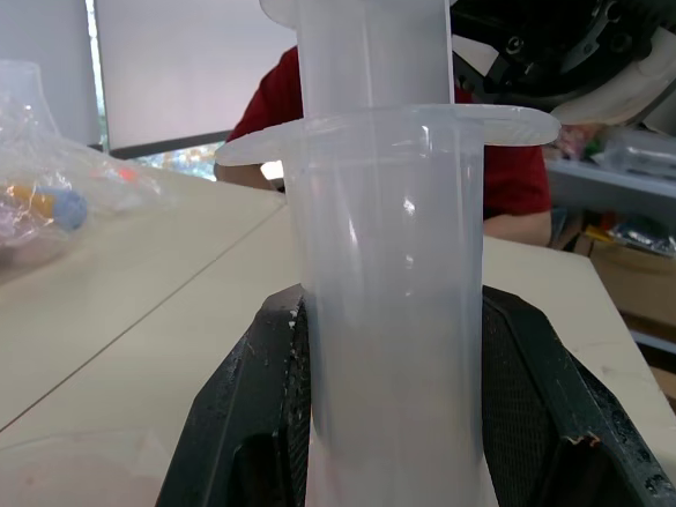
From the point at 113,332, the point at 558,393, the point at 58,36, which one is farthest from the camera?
the point at 58,36

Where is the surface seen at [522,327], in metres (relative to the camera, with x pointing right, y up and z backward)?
(0.030, -0.012, -0.073)

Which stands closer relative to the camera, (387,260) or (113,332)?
(387,260)

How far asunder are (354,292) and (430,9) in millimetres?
52

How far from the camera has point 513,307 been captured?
0.079 m

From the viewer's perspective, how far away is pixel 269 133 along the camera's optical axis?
0.080m

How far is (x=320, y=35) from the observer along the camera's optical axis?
0.083 m

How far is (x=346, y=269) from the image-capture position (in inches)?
3.02

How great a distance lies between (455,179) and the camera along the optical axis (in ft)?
0.249

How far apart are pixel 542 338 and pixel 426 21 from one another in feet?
0.190

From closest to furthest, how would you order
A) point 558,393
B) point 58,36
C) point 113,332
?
point 558,393, point 113,332, point 58,36

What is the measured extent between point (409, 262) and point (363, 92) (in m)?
0.031

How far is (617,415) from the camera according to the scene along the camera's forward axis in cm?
6.0

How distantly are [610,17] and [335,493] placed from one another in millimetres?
158

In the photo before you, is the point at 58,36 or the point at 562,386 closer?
the point at 562,386

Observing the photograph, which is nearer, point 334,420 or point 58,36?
point 334,420

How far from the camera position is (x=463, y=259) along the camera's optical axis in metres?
0.078

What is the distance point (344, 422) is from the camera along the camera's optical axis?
0.267 feet

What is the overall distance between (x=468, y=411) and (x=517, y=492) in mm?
17

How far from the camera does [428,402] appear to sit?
0.078 meters

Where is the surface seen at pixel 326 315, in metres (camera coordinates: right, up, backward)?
(-0.002, -0.011, -0.080)

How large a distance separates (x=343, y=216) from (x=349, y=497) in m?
0.052

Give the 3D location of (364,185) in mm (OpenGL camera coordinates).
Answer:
(4, 11, -74)
